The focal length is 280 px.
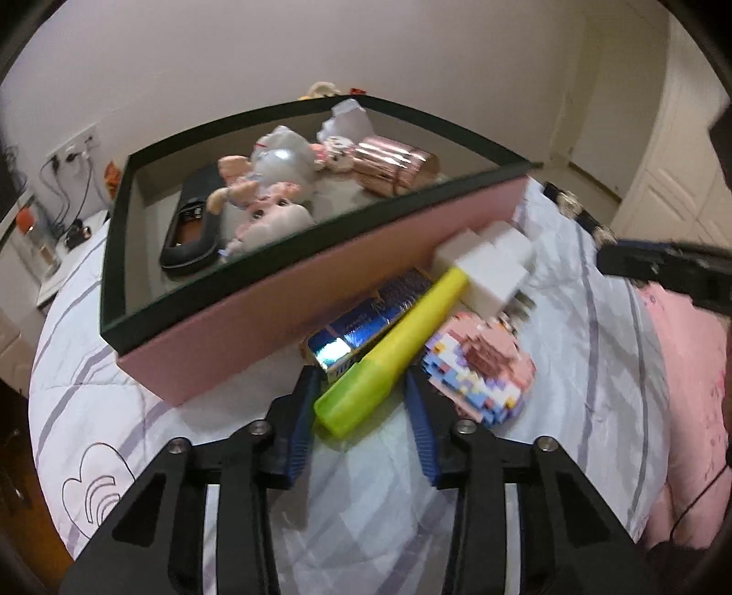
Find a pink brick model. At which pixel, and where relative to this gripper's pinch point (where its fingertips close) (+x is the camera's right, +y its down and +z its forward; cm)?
[481, 366], offset (5.1, -0.8, -2.3)

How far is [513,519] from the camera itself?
7.9 centimetres

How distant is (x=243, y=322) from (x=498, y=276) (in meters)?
0.134

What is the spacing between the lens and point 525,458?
6.4 cm

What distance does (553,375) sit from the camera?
125 mm

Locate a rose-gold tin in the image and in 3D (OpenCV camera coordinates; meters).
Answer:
(394, 165), at (0.024, -0.095, 0.180)

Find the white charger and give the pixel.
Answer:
(494,266)

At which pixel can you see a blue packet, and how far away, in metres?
[362, 321], 0.130 metres

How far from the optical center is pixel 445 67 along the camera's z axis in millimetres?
1098

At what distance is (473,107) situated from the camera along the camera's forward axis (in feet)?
4.584

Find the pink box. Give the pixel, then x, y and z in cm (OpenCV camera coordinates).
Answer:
(320, 293), at (-1.7, -0.3, 12.4)

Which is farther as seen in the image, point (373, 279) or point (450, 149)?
point (450, 149)

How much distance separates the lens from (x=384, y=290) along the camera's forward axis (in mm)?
144

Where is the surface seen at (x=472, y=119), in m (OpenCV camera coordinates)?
(0.743, -1.201, 1.472)

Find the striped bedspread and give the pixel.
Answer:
[115,403]

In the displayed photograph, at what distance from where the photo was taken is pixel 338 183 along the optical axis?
0.747ft

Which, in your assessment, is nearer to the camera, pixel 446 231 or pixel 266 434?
pixel 266 434

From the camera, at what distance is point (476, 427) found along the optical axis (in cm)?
7.5

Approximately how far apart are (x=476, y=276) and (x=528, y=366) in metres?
0.059

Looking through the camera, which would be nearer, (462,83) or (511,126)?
(462,83)

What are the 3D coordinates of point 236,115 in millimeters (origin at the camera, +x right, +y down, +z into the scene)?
(-128, -192, 225)

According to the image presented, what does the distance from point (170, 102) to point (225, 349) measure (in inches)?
43.53

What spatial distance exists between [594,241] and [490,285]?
7.4 centimetres
